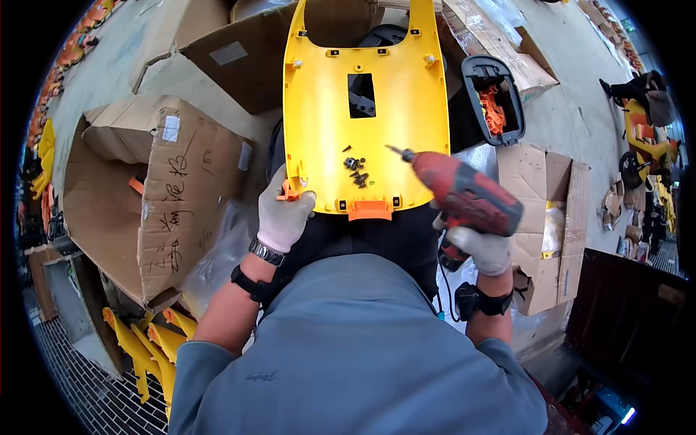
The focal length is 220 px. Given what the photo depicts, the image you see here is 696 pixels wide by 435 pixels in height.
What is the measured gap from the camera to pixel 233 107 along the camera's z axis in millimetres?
760

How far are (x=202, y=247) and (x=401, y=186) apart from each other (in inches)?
22.50

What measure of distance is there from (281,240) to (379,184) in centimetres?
19.4

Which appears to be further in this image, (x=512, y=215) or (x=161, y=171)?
(x=161, y=171)

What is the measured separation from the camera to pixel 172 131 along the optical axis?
33.8cm

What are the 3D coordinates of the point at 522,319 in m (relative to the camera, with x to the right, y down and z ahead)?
(0.705, 0.413, 0.664)

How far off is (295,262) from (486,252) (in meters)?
0.314

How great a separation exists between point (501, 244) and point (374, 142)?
0.900ft

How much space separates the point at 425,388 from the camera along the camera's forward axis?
0.471ft

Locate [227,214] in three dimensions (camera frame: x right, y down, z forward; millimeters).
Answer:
(-408, -21, 638)

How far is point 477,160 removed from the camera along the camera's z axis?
32.81 inches

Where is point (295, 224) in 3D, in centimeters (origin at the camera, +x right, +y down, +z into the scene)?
(-8.5, 0.4, 31.6)

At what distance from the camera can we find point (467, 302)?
0.989 ft

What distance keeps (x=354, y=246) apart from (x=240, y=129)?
0.740m

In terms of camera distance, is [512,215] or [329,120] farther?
[329,120]

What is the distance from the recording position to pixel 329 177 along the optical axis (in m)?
0.383

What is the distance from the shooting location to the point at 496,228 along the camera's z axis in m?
0.206

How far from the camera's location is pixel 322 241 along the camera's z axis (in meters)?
0.410

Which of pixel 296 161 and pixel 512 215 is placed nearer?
pixel 512 215

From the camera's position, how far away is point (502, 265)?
0.803ft

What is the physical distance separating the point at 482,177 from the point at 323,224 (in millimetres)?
293
